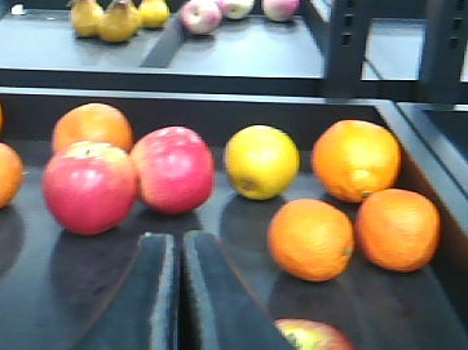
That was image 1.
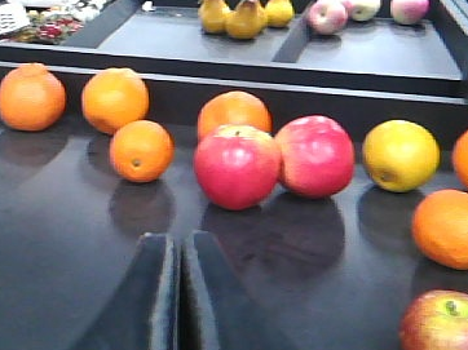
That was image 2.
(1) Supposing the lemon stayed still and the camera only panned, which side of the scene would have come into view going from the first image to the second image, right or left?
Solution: left
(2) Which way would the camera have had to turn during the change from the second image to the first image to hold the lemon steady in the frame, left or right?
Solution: left
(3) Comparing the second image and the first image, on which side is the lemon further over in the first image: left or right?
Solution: left
